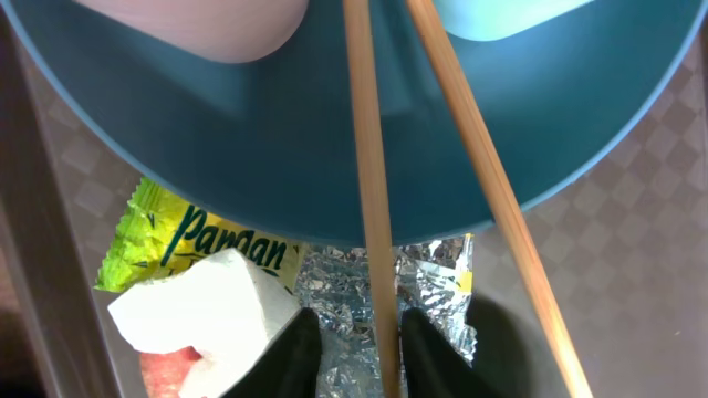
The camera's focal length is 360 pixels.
Q1. After a quarter turn clockwise of the image, which of the yellow-green wrapper or the white tissue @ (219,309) lies closer to the left edge?
A1. the white tissue

Q2. Discarding the one that sits higher in the picture, which of the white tissue or the yellow-green wrapper is kept?
A2. the white tissue

Q3. Should a person facing the camera turn left to look at the white tissue?
A3. no

Q4. Would moving the gripper right in the camera's view bring it closer to the white tissue?
A4. no

Q5. Suppose a fan blew on the yellow-green wrapper from the side that faces away from the centre of the picture. Which way would it get pushed, left or right?
A5. right

Q6. Which thirds line would the yellow-green wrapper have to cross the centre of the frame to reach: left or right?
A6. right

